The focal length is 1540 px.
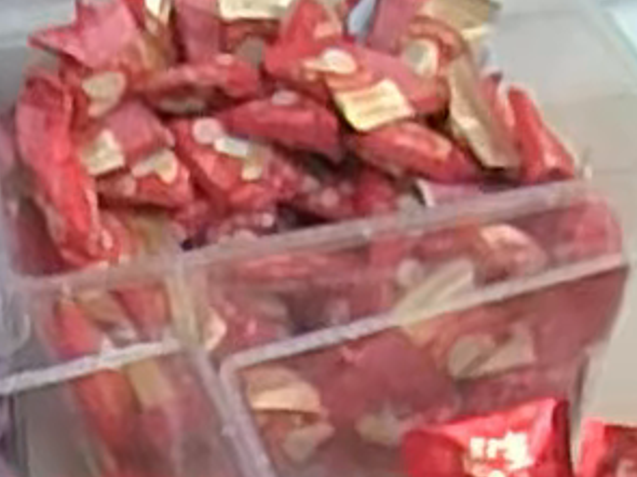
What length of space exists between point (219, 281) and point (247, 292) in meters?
0.01

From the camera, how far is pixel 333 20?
85.0 centimetres

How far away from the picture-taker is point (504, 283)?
0.66 metres

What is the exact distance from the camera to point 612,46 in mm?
955

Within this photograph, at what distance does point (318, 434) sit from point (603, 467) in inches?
5.17

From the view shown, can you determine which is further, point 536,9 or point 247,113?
point 536,9

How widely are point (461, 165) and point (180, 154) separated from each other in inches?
5.82

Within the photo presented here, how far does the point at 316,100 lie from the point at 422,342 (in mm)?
171

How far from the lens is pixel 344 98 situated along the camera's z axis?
2.516ft

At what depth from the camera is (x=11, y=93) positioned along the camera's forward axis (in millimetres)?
821

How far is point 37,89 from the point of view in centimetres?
81.2

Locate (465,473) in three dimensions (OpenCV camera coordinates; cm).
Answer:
(6.5, 10.5, 68.5)

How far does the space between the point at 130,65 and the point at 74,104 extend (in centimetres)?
3.6

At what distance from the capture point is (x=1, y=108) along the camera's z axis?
82.7 cm

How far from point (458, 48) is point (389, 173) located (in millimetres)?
81

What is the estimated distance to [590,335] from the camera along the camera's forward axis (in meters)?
0.74

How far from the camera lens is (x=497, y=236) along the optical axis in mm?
688

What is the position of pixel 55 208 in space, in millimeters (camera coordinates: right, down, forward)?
(-132, -15, 769)

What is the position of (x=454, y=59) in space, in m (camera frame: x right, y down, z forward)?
(0.071, -0.093, 0.822)
